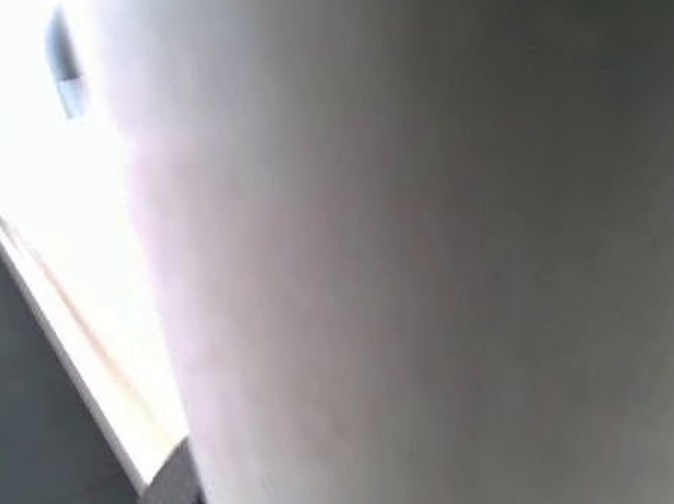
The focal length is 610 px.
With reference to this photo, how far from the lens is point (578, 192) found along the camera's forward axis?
0.039 metres

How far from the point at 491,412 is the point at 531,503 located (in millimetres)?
10

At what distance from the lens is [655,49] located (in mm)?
36

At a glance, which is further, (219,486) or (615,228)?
(219,486)

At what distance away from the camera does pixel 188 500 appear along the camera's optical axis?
68 mm

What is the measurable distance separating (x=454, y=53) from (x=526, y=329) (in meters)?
0.019

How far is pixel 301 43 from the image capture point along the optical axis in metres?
0.038

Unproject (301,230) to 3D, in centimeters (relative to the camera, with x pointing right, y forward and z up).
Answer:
(-0.2, 4.3, 0.1)

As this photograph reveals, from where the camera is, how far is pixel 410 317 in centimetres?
4.3

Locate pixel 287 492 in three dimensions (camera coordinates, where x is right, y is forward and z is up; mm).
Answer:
(-4, 54, -21)

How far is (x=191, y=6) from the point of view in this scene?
0.039 metres

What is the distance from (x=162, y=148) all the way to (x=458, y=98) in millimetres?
22

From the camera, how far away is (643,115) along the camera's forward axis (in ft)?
0.123

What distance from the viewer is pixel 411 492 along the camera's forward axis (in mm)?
49

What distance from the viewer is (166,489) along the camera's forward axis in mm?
70

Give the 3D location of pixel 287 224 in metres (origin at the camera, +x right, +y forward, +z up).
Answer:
(-0.003, 0.043, 0.002)
